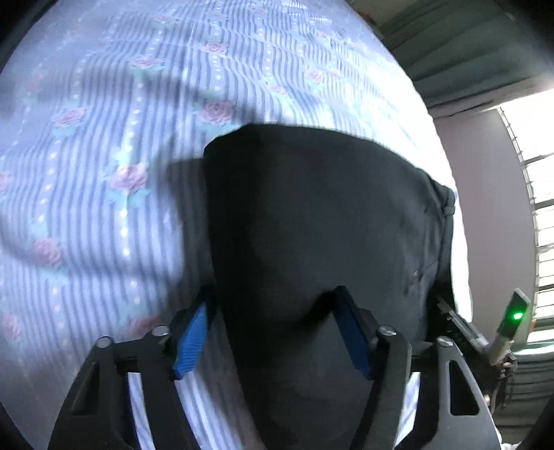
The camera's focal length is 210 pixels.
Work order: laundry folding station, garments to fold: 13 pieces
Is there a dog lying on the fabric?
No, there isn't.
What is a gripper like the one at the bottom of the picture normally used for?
It is used for grasping and picking up objects.
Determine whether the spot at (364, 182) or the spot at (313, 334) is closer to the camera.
The spot at (313, 334).
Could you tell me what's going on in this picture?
A gripper with black and blue fingers is held over a piece of dark fabric lying on a pale striped cloth with a floral pattern.
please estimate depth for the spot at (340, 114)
Approximately 18.0 cm.
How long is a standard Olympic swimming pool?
An Olympic swimming pool is 50 metres long.
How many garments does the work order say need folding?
13 pieces
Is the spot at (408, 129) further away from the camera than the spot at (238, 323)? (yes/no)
Yes.
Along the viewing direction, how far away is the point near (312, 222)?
Approximately 12.0 cm.
